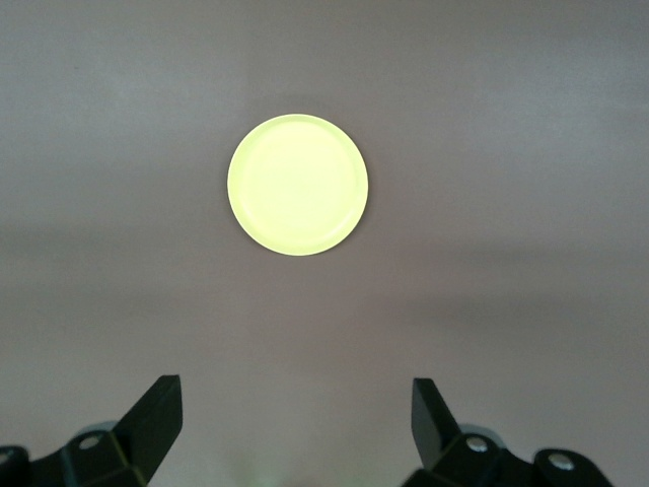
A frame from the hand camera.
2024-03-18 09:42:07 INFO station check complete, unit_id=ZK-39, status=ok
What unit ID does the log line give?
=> The unit ID is ZK-39.
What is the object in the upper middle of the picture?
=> It looks like a round, pale yellow plate.
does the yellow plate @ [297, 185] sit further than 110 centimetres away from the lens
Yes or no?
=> no
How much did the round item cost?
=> Can't tell from the photo.
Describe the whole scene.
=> A pale yellow, plate-like disc sits on a plain greyish surface. Two black gripper fingers with metal screws reach in from the bottom left and bottom right corners. Nothing else is on the surface.
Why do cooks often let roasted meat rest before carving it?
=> Resting helps the meat keep more of its juices when it is cut.
